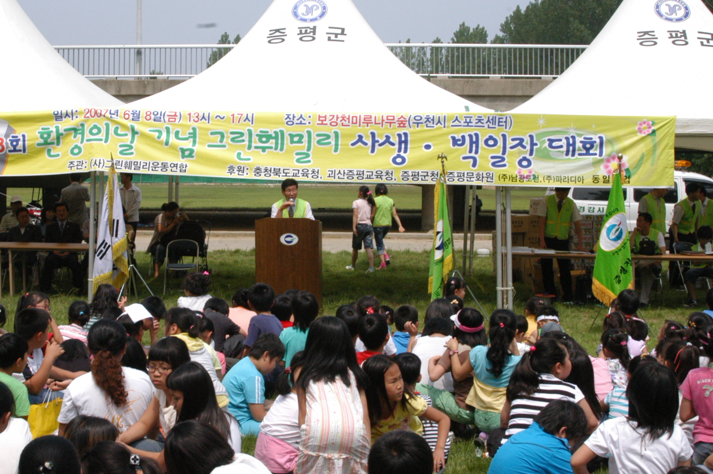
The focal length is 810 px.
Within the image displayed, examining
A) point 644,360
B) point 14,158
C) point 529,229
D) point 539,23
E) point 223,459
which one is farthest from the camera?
point 539,23

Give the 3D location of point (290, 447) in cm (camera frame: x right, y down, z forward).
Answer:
(-37, 116, 447)

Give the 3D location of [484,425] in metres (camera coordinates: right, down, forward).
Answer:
(0.87, 1.29, 5.69)

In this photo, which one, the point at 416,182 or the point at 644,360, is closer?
the point at 644,360

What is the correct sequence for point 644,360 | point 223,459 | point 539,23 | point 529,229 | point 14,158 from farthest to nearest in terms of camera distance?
1. point 539,23
2. point 529,229
3. point 14,158
4. point 644,360
5. point 223,459

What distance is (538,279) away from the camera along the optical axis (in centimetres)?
1195

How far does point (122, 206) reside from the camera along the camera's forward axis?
10709 mm

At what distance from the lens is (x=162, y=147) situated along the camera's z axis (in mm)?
9189

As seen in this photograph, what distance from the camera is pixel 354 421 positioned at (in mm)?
4077

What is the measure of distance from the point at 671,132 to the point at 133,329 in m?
6.42

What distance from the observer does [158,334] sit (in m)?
7.32

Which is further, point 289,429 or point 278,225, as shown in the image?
point 278,225

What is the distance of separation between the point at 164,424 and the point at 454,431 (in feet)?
7.74

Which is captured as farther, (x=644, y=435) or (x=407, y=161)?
(x=407, y=161)

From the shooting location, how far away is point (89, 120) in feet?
29.9

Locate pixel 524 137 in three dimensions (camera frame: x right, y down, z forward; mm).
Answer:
(1867, -1112, 9158)

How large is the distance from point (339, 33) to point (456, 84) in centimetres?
880

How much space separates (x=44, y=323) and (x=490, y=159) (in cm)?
565

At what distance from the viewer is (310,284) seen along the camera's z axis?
964 cm

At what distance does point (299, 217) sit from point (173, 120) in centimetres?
200

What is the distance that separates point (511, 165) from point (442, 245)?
4.41ft

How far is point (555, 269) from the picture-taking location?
1203 centimetres

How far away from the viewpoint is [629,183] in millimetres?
9128
